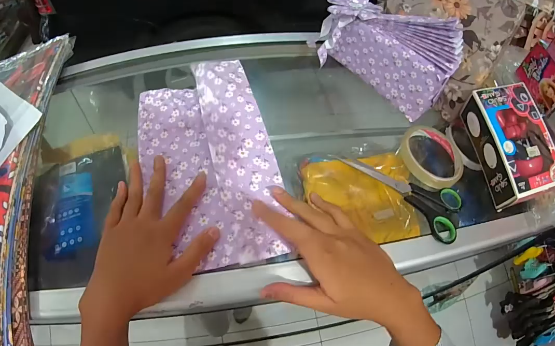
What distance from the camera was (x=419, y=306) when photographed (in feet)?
0.837

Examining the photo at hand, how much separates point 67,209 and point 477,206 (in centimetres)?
70.2

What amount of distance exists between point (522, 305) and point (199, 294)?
153.4cm

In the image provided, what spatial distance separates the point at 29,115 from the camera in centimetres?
30.7

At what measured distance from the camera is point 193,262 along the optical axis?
259 millimetres

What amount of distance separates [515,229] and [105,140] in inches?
26.94

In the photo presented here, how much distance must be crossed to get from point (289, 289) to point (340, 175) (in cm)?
32.1

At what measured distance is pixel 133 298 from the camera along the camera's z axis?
0.726ft

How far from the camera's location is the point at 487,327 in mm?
1282

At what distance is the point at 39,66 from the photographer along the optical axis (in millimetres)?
367

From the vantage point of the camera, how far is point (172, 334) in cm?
110.8

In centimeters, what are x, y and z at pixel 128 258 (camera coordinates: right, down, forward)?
(-12.2, 6.8, 23.3)

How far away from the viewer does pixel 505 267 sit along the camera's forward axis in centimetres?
149.7

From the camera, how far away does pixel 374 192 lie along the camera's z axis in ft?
1.726

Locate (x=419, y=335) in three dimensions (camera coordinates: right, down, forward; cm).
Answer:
(14.0, 14.7, 25.1)

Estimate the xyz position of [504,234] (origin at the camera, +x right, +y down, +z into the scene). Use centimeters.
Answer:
(29.8, 6.5, 33.1)
